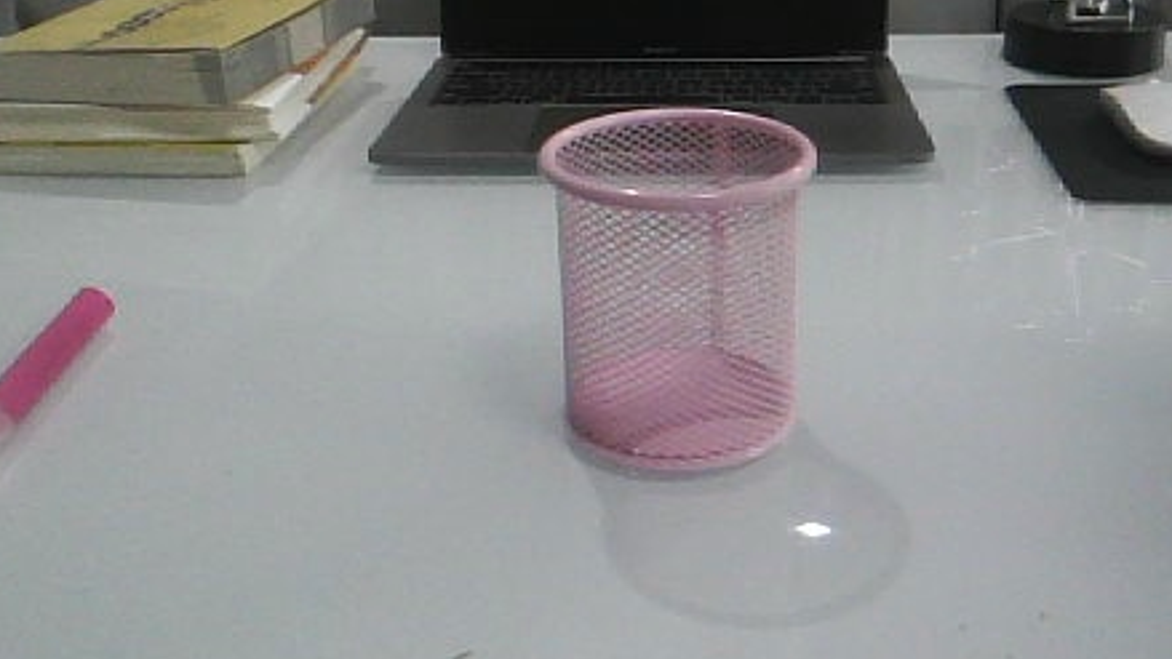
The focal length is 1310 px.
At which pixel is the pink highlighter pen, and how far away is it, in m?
(81, 318), 0.512 m
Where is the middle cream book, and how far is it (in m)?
(262, 116), 0.696 m
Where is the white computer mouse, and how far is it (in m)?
(1165, 116), 0.702 m
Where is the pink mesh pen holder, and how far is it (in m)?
(682, 225), 0.393 m
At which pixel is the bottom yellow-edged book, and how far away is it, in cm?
(38, 156), 69.6 cm
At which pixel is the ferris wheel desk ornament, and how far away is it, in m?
(1090, 25), 0.876 m
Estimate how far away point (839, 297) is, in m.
0.565
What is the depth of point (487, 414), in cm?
47.3
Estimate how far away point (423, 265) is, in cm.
59.8
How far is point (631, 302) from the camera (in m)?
0.407
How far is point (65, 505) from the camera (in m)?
0.421
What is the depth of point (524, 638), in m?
0.361
